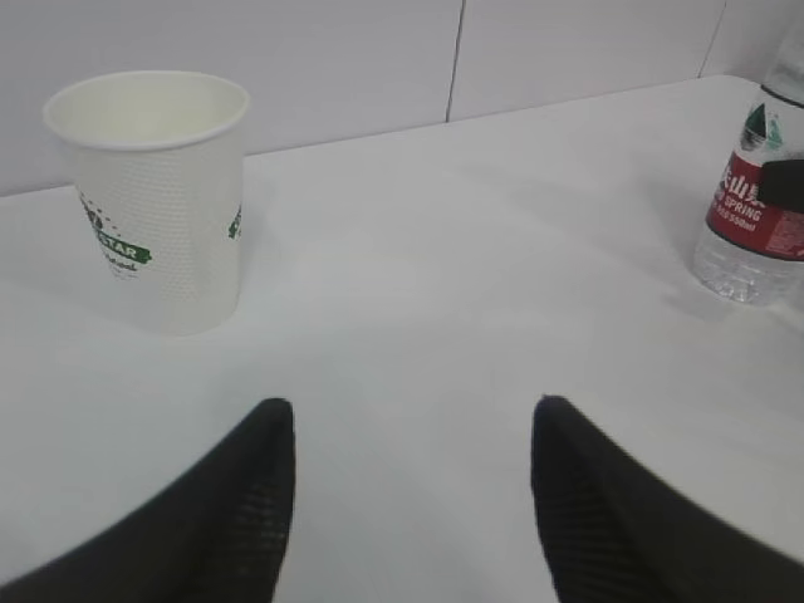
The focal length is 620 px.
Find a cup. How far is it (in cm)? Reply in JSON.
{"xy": [156, 209], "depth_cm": 27.3}
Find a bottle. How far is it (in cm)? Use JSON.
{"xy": [756, 190], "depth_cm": 35.0}
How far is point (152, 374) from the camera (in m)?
0.306
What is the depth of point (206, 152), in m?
0.270
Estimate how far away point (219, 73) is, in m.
0.462
